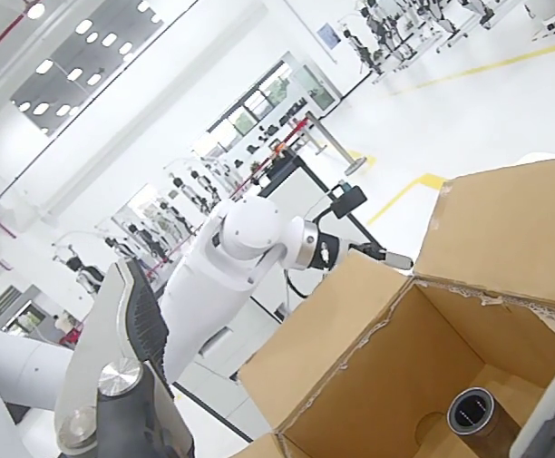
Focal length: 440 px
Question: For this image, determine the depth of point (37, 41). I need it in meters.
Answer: approx. 5.929 m

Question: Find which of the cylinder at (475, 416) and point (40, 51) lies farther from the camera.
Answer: point (40, 51)

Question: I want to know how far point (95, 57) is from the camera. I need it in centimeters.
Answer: approx. 630.1 cm

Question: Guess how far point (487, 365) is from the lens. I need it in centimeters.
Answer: approx. 53.1 cm

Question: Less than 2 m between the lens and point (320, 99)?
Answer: no

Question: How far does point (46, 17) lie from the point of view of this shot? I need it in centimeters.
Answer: approx. 584.5 cm

